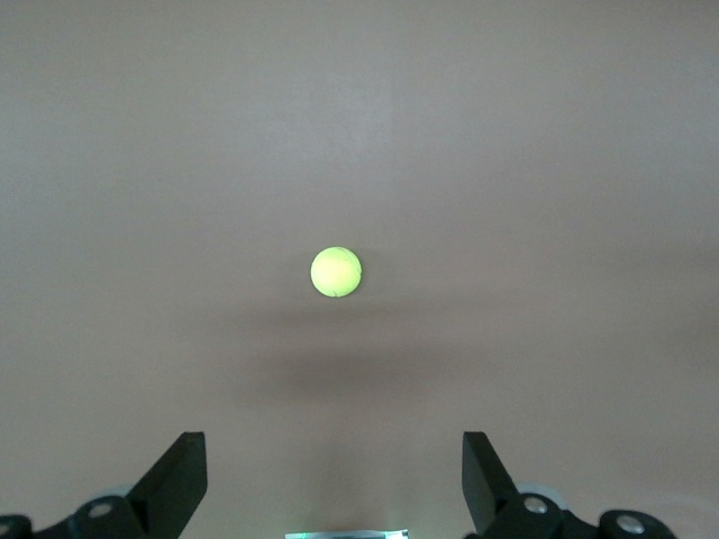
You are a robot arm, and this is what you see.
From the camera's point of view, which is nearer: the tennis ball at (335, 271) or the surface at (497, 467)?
the surface at (497, 467)
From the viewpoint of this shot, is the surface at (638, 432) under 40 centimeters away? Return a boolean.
false
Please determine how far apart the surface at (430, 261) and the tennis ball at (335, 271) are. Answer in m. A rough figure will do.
0.14 meters
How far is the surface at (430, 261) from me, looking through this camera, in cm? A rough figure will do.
60 centimeters
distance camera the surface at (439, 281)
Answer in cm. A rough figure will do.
61 centimeters
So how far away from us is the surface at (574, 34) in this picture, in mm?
551 millimeters
